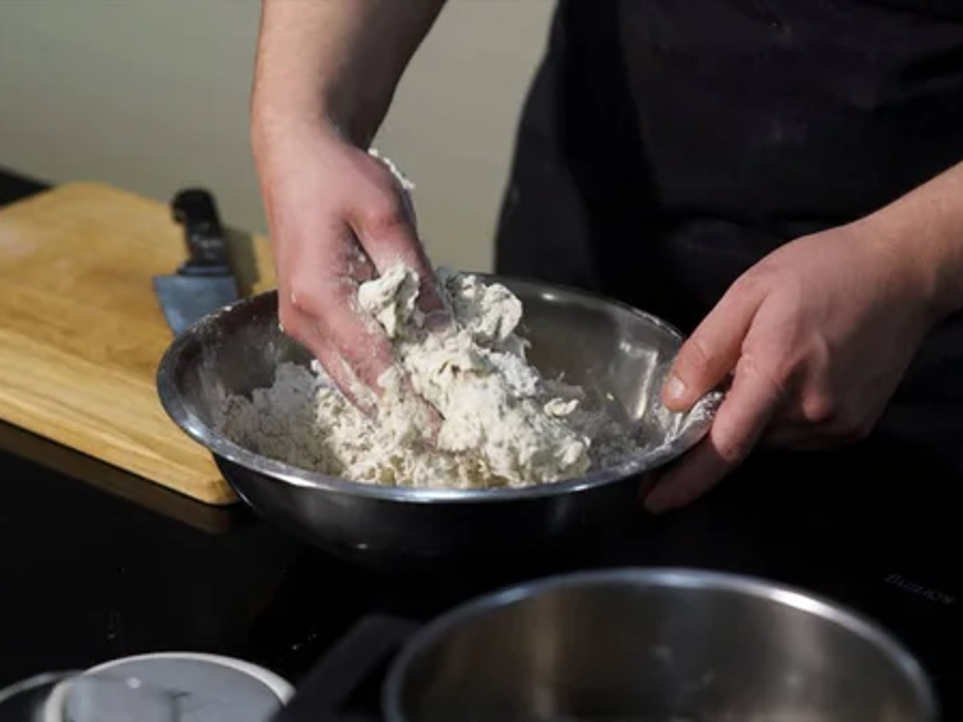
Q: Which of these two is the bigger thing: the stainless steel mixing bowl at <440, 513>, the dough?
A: The stainless steel mixing bowl is physically larger.
